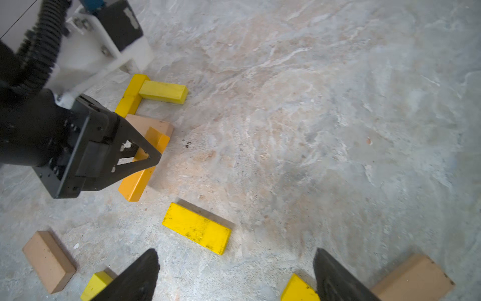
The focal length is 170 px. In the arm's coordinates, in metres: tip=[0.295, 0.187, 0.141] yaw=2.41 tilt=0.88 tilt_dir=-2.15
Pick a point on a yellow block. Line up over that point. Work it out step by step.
Yellow block: pixel (183, 221)
Spot straight below the gripper: (252, 245)
Offset right in the picture ≈ -0.091 m
Offset up in the picture ≈ 0.027 m
Picture right, in the arm's axes = (cos(yaw), sin(yaw)) = (cos(2.41), sin(2.41)) = (-0.744, 0.668)
Picture up, in the arm's axes = (-sin(yaw), cos(yaw)) = (-0.668, -0.744)
Move = offset right * picture right + offset up * picture up = -0.091 * (-0.744, 0.668) + 0.027 * (-0.668, -0.744) = (0.050, -0.081) m
New position = tip + move = (0.295, 0.187) + (0.050, -0.081) = (0.345, 0.106) m
Length of the move = sqrt(0.050^2 + (-0.081)^2) = 0.095 m
Lined up before the move (within 0.02 m)? 0.095 >= 0.02, so no
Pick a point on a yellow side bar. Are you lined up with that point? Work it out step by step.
Yellow side bar: pixel (154, 90)
Spot straight below the gripper: (252, 245)
Offset right in the picture ≈ -0.173 m
Offset up in the picture ≈ 0.242 m
Picture right, in the arm's axes = (cos(yaw), sin(yaw)) = (cos(2.41), sin(2.41)) = (-0.744, 0.668)
Picture up, in the arm's axes = (-sin(yaw), cos(yaw)) = (-0.668, -0.744)
Move = offset right * picture right + offset up * picture up = -0.173 * (-0.744, 0.668) + 0.242 * (-0.668, -0.744) = (-0.033, -0.296) m
New position = tip + move = (0.295, 0.187) + (-0.033, -0.296) = (0.262, -0.109) m
Length of the move = sqrt((-0.033)^2 + (-0.296)^2) = 0.298 m
Lined up (within 0.02 m)? 0.298 >= 0.02, so no
